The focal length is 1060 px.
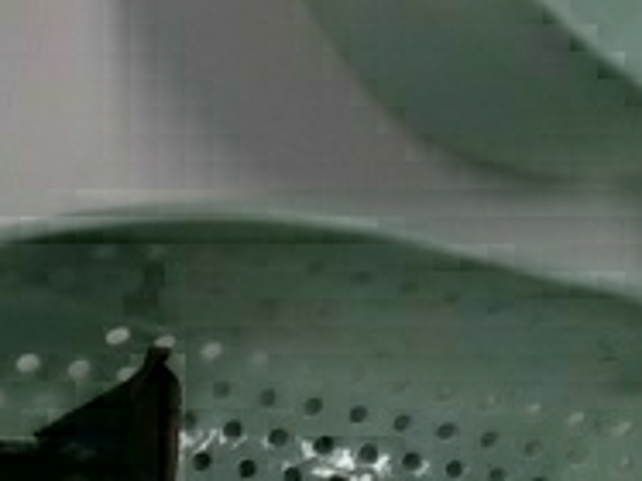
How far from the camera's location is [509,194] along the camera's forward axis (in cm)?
22.8

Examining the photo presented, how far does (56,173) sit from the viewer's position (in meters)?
0.199

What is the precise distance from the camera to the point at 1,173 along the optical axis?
19.7 centimetres

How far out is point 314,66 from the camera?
214mm
